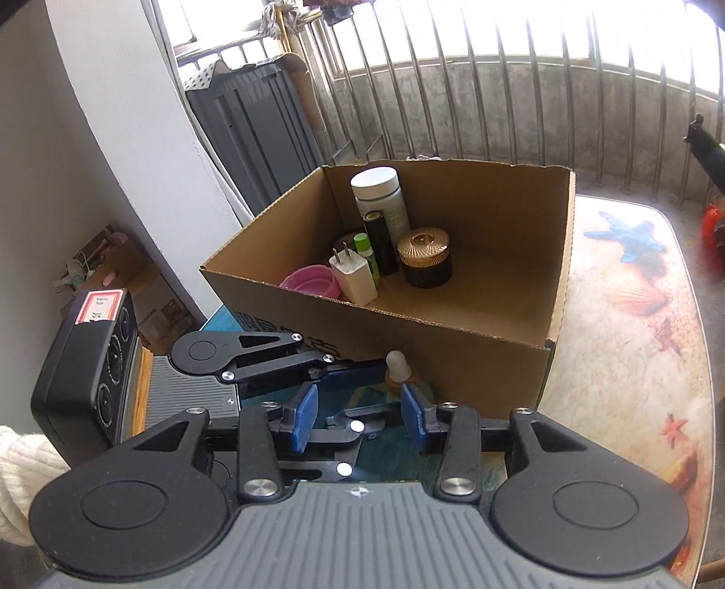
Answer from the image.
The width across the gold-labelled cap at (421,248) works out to 54 millimetres.
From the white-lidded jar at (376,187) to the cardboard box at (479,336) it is 227 millimetres.
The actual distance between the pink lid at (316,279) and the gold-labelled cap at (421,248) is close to 132 millimetres.
